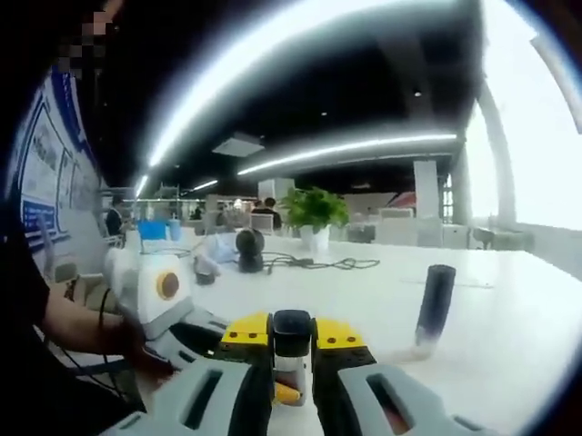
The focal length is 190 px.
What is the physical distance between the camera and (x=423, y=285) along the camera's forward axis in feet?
1.334

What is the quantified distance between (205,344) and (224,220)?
498.3cm

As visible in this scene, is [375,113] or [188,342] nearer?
[188,342]

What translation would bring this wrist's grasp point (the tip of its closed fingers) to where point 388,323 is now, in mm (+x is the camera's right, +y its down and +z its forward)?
(143, 118, 149)

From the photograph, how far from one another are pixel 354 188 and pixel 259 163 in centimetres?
252.7

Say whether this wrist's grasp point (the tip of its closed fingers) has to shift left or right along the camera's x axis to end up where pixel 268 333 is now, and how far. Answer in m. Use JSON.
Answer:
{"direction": "left", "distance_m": 0.027}

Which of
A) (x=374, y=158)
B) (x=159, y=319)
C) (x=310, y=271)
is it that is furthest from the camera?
(x=374, y=158)

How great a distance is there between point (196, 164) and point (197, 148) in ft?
3.239

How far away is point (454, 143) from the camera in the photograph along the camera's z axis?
113.65 inches

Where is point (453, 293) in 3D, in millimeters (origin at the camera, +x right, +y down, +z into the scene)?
(364, 166, 326)

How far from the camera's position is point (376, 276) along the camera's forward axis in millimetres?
519

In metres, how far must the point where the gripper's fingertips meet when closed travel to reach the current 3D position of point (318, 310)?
0.249

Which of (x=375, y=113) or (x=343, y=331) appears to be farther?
(x=375, y=113)

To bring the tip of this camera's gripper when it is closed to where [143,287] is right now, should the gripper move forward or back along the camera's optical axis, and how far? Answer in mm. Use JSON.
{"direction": "back", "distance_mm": 20}

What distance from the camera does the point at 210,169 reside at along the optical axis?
189.09 inches

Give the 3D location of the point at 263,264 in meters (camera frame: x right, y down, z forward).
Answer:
(-0.124, 0.138, 0.633)

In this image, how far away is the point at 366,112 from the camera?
256.2 centimetres

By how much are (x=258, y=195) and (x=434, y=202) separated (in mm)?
4544

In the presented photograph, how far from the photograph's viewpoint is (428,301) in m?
0.172

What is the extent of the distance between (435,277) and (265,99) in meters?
2.940

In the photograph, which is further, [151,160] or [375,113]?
[151,160]

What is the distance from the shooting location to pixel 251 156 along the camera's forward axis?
440.9 cm

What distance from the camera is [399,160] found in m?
4.061

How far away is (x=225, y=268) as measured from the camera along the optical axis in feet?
1.953

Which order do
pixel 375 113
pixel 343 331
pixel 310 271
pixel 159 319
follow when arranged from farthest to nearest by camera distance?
pixel 375 113
pixel 310 271
pixel 159 319
pixel 343 331

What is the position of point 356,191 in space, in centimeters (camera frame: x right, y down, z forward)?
(148.0, -85.6, 480.1)

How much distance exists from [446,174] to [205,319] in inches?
217.73
